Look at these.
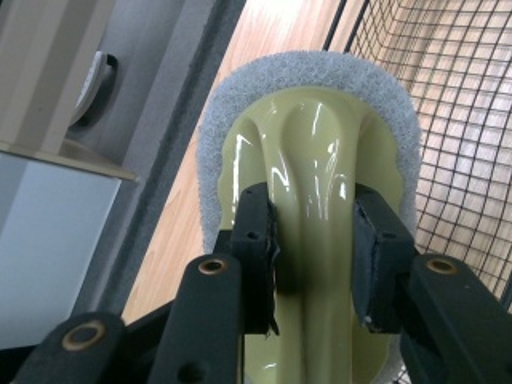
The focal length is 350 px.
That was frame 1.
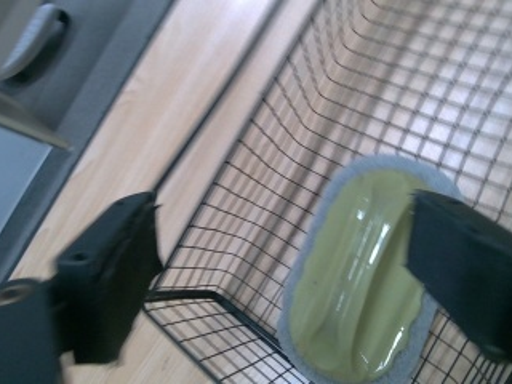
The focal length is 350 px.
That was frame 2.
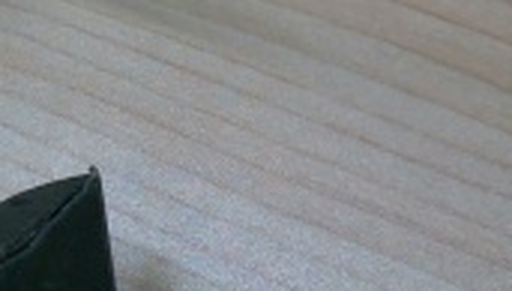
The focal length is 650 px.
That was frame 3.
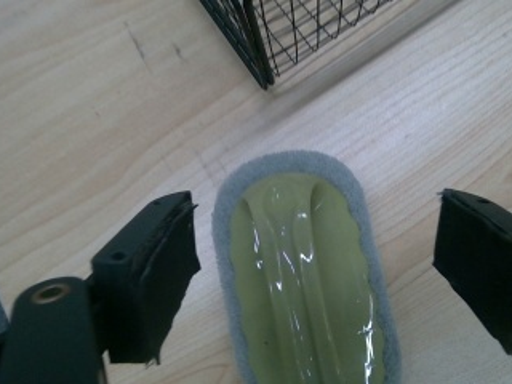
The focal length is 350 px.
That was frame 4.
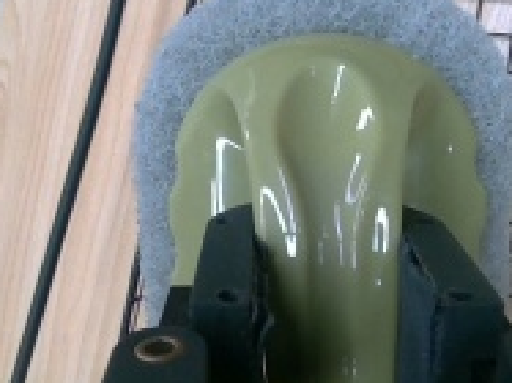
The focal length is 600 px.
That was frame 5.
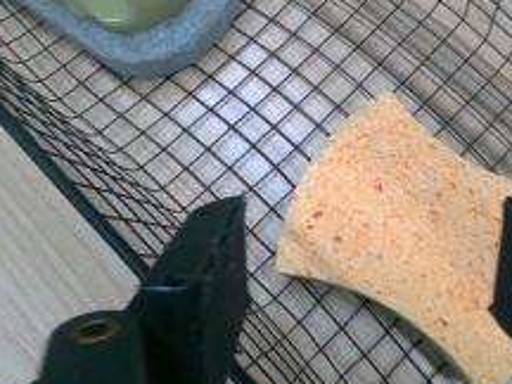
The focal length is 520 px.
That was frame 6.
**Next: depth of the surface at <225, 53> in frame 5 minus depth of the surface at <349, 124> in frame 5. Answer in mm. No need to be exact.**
25 mm

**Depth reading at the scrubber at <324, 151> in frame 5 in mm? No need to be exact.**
90 mm

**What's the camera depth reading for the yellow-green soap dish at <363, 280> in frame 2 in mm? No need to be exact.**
175 mm

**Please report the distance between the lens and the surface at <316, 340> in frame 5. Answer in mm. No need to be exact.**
86 mm

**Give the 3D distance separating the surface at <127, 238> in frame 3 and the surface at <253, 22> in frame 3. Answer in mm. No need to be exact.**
45 mm

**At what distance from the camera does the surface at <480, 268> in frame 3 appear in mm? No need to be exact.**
94 mm

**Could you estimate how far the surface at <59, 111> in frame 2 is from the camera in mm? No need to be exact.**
1410 mm

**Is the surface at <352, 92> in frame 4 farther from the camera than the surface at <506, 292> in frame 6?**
Yes

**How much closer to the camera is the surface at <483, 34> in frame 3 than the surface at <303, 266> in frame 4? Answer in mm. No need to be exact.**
26 mm

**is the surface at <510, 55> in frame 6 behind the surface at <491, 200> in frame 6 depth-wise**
Yes

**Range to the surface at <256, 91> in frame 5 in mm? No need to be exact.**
95 mm

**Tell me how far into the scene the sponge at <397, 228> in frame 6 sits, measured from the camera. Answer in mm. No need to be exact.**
174 mm

